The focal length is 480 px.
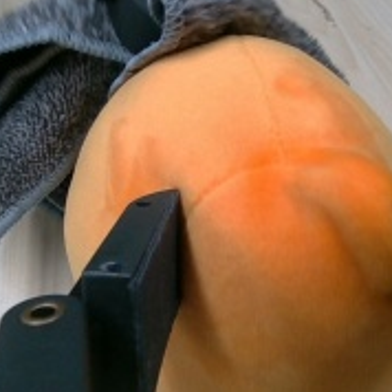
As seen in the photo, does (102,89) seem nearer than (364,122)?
No

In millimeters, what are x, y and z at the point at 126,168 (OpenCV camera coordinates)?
(-15, -6, 108)

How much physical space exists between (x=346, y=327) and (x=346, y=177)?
1.05 inches

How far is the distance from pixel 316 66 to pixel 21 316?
86 mm

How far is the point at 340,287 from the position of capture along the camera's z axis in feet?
0.268

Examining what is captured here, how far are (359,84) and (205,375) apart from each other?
25.3cm

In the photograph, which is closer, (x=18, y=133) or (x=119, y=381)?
(x=119, y=381)

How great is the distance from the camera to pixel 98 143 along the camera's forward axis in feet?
0.411

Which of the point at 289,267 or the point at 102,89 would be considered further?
the point at 102,89

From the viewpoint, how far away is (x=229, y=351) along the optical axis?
0.085 meters

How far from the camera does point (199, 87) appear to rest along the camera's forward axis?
10.3cm

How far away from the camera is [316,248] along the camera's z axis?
0.081 metres

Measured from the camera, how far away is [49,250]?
0.236m

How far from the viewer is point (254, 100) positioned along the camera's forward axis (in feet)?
0.313

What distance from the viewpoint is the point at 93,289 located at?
69 mm

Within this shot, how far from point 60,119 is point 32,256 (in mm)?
86

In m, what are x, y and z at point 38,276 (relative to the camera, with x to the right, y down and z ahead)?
(-0.071, 0.037, 0.227)
